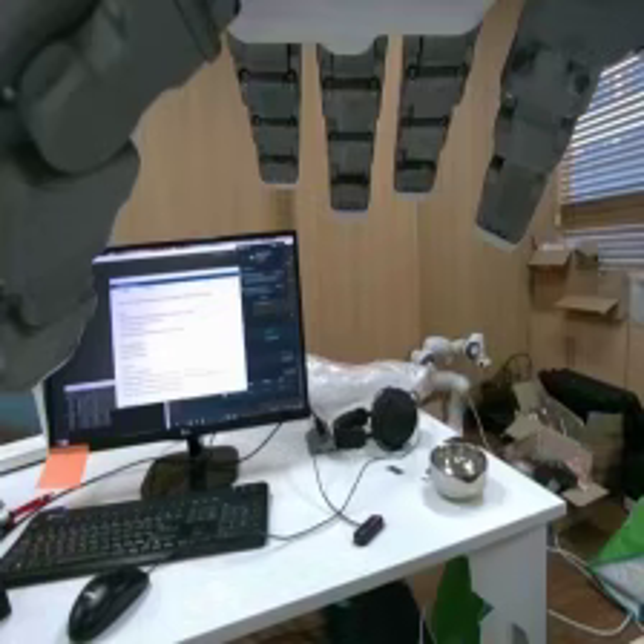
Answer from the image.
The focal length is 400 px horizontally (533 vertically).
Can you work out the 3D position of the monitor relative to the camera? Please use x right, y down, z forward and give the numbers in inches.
(-12.1, 1.3, 33.8)

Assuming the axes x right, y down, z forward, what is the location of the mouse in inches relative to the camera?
(-12.0, 11.4, 21.1)

